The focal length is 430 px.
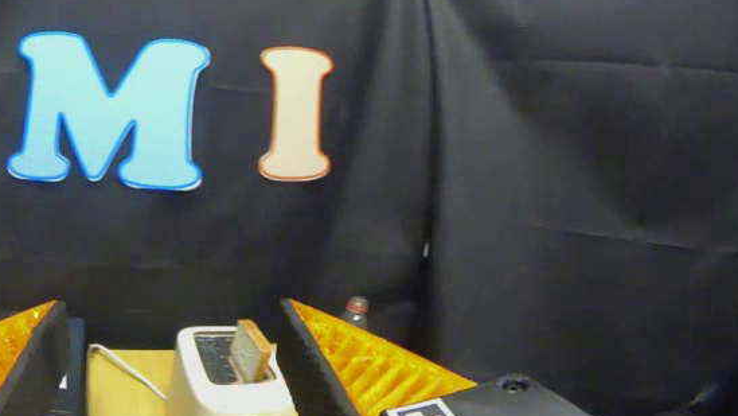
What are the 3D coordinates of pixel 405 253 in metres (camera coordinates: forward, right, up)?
(1.079, 0.096, -0.130)

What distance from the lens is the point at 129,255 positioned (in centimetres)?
70.0

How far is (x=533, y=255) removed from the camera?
3.036ft

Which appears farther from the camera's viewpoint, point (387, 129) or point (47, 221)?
point (387, 129)

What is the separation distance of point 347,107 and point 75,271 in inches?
27.33

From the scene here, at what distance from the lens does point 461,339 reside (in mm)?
968

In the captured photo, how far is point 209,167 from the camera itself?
774 millimetres

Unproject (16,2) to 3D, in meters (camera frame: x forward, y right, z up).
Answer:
(0.473, -0.578, 0.402)

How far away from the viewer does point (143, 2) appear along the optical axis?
63.2cm

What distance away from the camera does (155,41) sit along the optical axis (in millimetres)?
663

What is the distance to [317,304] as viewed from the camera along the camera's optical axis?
994 millimetres

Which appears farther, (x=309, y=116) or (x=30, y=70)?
(x=309, y=116)

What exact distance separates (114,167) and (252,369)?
471 mm

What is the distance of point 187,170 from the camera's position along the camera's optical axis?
2.447ft

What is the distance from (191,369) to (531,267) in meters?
0.740

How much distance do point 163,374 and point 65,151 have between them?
47.9cm

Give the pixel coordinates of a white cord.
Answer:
(127, 368)

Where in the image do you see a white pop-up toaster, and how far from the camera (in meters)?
(227, 405), 0.411 meters

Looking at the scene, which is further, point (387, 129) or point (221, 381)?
point (387, 129)
